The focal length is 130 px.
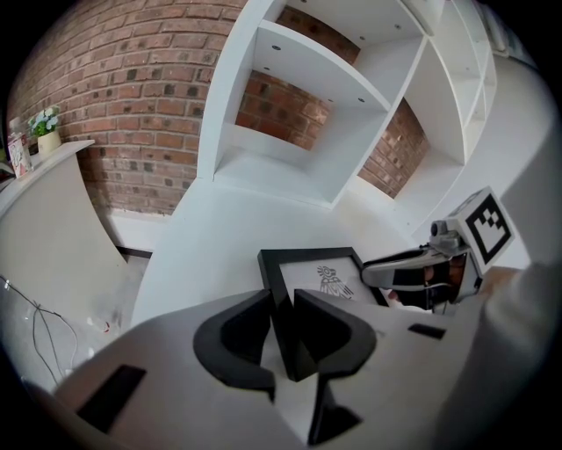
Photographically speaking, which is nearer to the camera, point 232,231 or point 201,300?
point 201,300

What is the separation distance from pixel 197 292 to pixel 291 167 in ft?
1.35

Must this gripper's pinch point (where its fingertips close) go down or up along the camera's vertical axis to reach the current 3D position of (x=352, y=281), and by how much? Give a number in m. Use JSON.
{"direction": "down", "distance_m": 0.022}

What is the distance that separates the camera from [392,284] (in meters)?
0.12

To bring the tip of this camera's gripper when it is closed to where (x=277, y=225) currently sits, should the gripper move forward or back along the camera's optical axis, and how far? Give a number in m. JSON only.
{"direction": "forward", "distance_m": 0.083}

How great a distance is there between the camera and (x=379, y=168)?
25.31 inches

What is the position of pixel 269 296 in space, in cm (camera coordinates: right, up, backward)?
(-1.0, -6.1, -10.1)

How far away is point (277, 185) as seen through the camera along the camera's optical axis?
10.40 inches

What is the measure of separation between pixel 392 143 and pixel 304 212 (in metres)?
0.76

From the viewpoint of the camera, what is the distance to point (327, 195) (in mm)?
319

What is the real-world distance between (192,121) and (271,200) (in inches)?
16.93

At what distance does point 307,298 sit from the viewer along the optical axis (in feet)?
0.31

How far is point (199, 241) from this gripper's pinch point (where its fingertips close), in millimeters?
100

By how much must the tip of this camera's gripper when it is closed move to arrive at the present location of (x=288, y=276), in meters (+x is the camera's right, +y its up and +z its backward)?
(0.000, -0.002, -0.021)

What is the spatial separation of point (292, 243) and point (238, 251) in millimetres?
75

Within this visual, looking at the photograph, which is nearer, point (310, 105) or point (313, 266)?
point (313, 266)

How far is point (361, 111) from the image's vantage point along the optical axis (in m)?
0.22

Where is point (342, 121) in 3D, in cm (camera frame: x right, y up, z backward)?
(16.2, 26.9, -28.4)

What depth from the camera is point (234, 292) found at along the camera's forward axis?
105mm

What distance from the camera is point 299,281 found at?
132 mm

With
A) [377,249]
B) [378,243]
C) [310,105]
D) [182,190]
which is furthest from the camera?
[182,190]

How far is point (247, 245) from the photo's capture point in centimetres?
14.7

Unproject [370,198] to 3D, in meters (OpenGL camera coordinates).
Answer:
(0.507, 0.142, -0.668)

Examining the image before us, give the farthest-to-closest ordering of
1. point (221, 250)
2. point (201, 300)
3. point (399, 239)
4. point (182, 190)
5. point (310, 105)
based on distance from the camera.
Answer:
point (182, 190), point (399, 239), point (310, 105), point (221, 250), point (201, 300)

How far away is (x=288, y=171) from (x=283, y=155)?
0.356 ft

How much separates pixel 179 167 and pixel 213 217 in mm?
471
